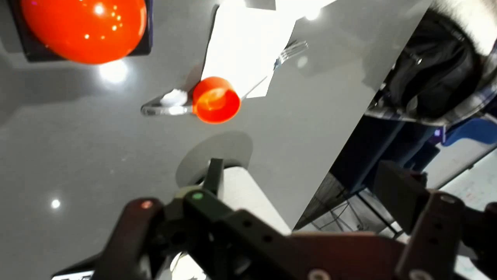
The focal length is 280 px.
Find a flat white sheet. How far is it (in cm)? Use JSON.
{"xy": [244, 42], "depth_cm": 43.9}
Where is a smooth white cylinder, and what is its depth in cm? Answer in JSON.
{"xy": [249, 198], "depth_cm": 60.8}
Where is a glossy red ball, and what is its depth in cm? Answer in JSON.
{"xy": [85, 27], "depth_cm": 20.8}
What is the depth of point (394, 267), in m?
0.082
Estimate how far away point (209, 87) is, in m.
0.430
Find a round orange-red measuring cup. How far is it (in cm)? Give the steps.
Position in the image: (218, 102)
Opposite edges: (200, 81), (226, 121)
Span in pixels = sqrt((226 - 200)^2 + (121 - 81)^2) = 48 px
True span ≈ 7.6 cm
Depth = focal length * true span / span in pixels = 280 * 7.6 / 48 = 44.3 cm
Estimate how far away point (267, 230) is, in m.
0.089
